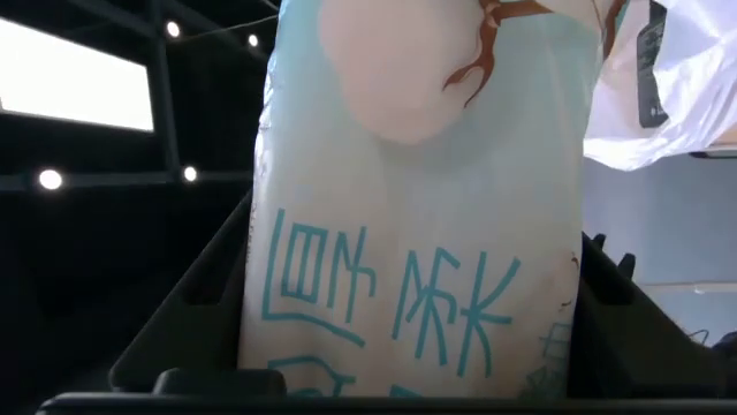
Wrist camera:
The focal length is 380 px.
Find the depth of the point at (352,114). 8.2cm
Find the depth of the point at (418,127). 8.0cm
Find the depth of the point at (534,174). 8.0cm
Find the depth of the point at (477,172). 8.0cm
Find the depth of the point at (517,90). 7.9cm
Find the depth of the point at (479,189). 8.0cm
